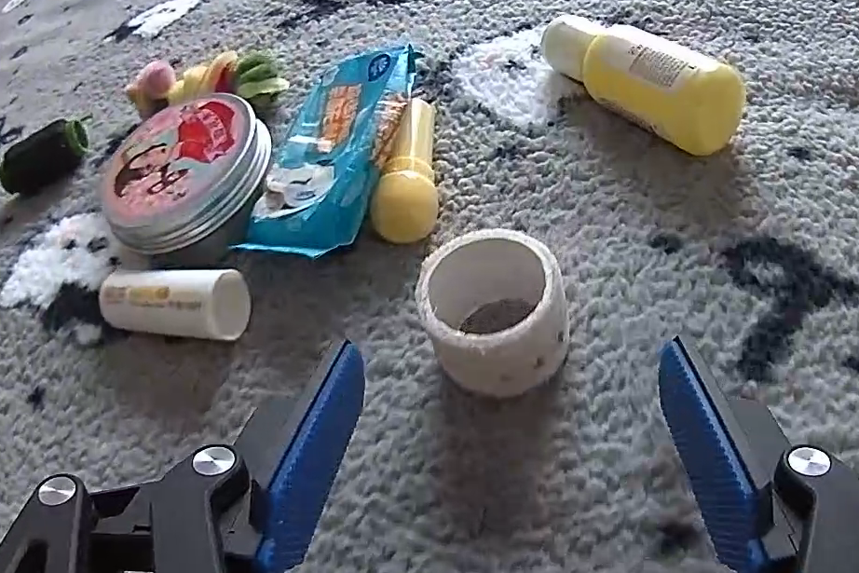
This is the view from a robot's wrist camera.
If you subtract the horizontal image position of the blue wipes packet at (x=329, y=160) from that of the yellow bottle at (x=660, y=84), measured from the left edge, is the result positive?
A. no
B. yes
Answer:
B.
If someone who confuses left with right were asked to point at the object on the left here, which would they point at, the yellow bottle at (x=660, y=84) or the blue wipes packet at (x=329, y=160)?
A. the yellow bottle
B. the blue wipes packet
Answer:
A.
